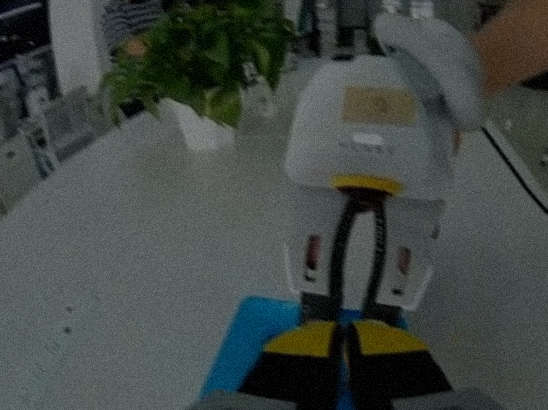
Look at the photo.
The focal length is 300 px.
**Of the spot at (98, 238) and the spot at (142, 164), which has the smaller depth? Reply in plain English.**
the spot at (98, 238)

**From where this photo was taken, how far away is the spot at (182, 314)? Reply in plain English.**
Somewhere near 28.0 cm.

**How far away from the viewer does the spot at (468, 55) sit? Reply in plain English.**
Around 8.1 cm.

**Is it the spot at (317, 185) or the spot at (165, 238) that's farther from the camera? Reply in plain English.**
The spot at (165, 238), I'd say.

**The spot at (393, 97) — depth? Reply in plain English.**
The spot at (393, 97) sits about 9.1 cm away.

